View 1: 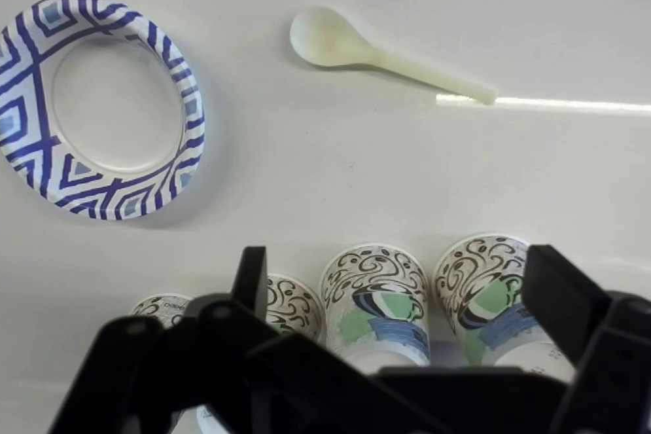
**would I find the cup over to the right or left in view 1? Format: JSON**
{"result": "right"}

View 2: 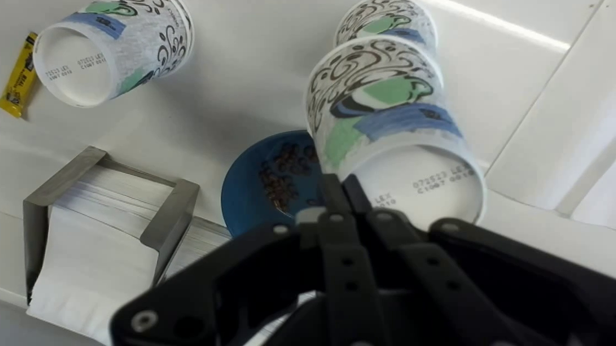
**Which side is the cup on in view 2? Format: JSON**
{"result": "left"}

